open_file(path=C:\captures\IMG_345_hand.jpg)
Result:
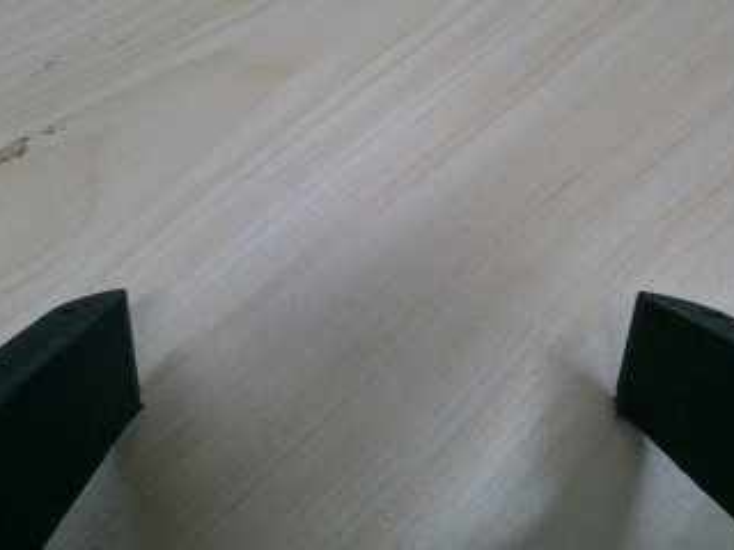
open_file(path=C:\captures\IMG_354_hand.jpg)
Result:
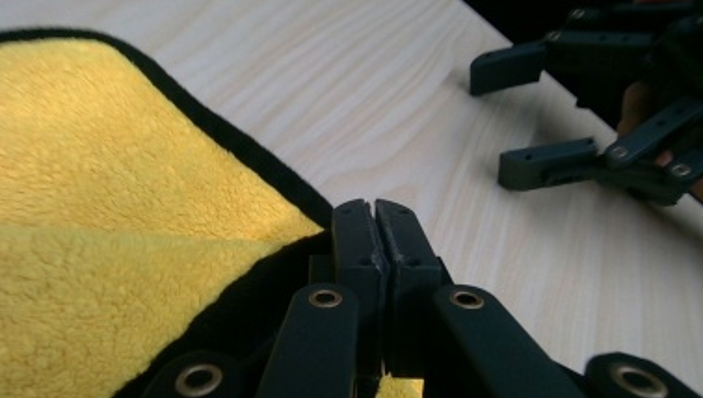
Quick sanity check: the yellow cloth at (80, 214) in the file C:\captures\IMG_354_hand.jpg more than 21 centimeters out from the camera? no
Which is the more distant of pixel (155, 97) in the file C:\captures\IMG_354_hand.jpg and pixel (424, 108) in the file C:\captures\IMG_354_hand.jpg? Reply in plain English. Pixel (424, 108) in the file C:\captures\IMG_354_hand.jpg is the more distant one.
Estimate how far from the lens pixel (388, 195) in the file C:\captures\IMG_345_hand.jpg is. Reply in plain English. Maybe 11.9 centimeters.
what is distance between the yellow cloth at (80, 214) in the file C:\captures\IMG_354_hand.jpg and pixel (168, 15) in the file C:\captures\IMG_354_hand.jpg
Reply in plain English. Best guess: 10.2 centimeters.
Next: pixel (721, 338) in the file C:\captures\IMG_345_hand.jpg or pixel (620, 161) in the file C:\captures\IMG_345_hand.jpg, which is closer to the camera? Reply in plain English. Should be pixel (721, 338) in the file C:\captures\IMG_345_hand.jpg.
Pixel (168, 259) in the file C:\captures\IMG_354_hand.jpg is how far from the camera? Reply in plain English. Roughly 8.5 centimeters from the viewpoint.
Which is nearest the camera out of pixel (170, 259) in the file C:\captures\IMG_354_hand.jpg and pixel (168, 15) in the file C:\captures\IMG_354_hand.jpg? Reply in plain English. It's pixel (170, 259) in the file C:\captures\IMG_354_hand.jpg.
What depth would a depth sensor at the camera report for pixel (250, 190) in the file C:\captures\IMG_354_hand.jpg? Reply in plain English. Its depth is about 12.7 centimeters.
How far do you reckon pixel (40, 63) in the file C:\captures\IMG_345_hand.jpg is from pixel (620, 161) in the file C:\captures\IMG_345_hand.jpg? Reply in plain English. That's roughly 15.8 centimeters.
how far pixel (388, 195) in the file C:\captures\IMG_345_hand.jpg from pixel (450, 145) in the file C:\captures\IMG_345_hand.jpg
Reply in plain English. It comes to 2.3 centimeters.
